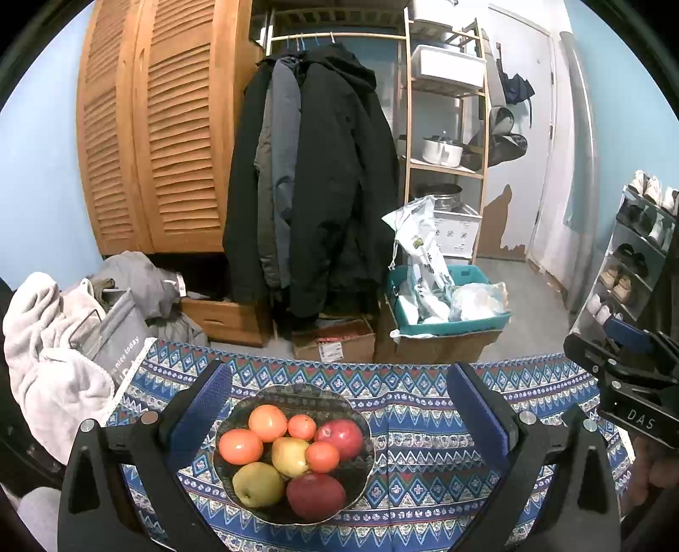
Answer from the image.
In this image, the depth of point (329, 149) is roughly 54.6 cm.
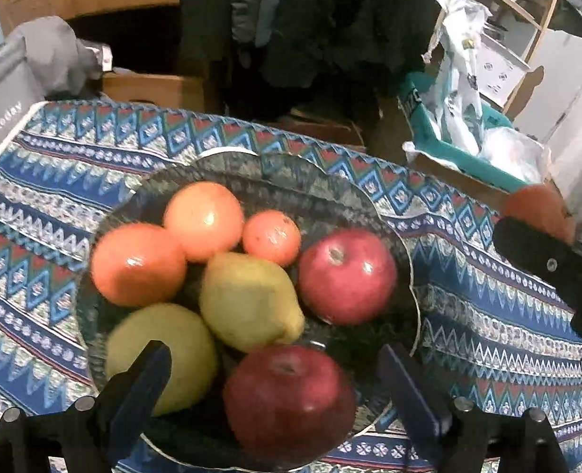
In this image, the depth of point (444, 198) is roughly 29.7 cm.
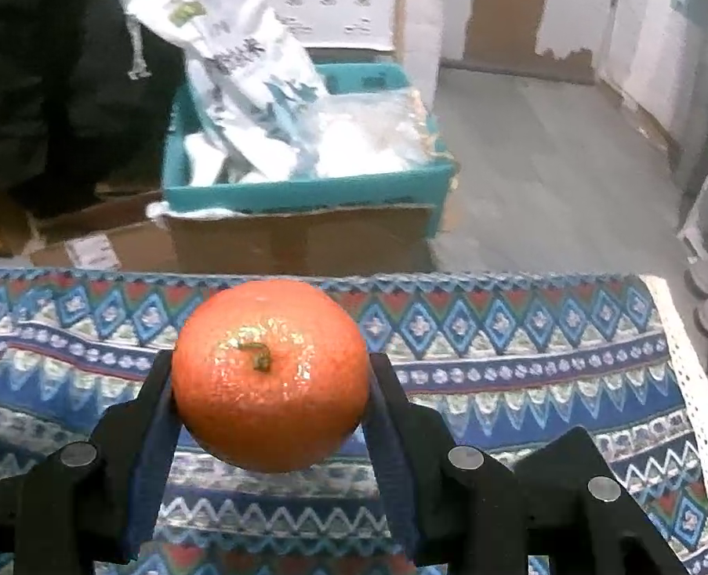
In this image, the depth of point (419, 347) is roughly 38.1 cm.
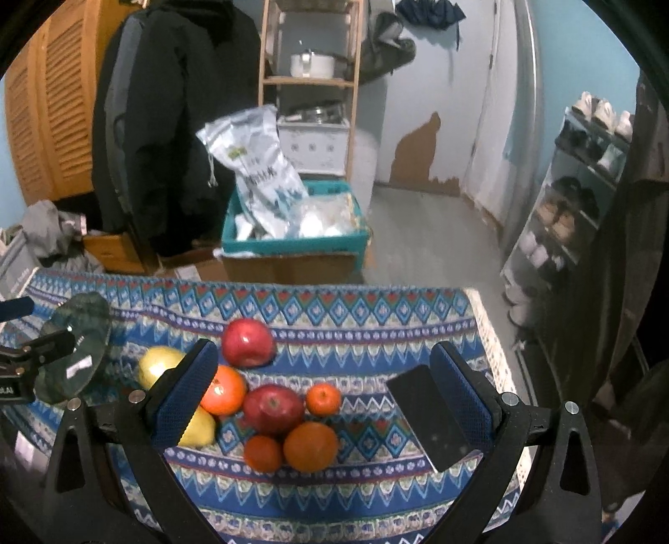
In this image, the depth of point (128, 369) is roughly 27.4 cm.
